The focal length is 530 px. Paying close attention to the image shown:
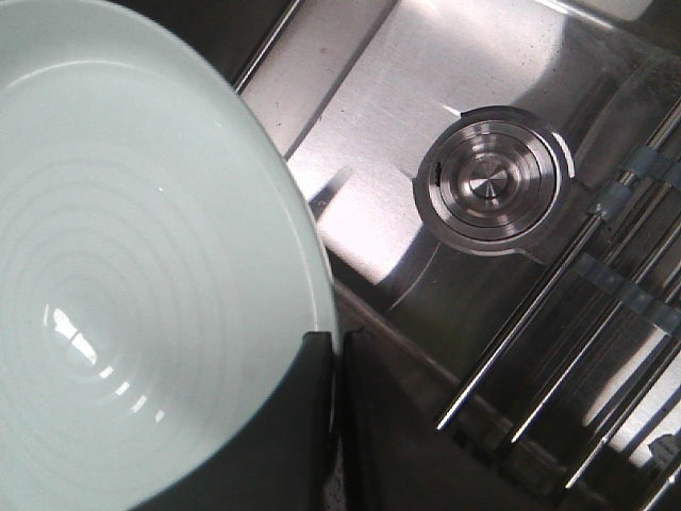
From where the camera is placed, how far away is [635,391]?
0.375m

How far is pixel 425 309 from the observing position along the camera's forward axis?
456 millimetres

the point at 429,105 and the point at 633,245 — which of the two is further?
the point at 429,105

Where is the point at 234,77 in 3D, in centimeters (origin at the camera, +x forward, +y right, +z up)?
(54.0, -10.8, 16.1)

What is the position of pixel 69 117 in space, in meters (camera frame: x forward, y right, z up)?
(0.164, -0.083, 0.036)

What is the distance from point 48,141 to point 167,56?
0.220 feet

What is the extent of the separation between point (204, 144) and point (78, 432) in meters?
0.097

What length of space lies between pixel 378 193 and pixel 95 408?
35.4 cm

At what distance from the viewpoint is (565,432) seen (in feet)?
1.321

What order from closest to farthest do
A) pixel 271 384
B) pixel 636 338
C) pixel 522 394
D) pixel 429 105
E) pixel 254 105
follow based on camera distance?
1. pixel 271 384
2. pixel 636 338
3. pixel 522 394
4. pixel 429 105
5. pixel 254 105

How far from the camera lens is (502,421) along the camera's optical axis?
42.6cm

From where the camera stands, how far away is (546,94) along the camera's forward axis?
449 millimetres

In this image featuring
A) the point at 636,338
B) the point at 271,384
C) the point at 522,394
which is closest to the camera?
the point at 271,384

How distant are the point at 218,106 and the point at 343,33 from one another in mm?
422

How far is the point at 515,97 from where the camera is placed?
0.458 meters

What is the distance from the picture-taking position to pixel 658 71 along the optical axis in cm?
41.8

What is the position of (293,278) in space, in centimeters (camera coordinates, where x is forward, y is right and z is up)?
(13.9, -1.3, -1.1)

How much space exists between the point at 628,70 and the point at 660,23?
4.0 centimetres

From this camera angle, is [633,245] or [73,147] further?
[633,245]

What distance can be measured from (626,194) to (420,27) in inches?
10.06

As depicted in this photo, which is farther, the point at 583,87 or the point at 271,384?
the point at 583,87

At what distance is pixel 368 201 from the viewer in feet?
1.603

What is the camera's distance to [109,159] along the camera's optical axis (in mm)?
161
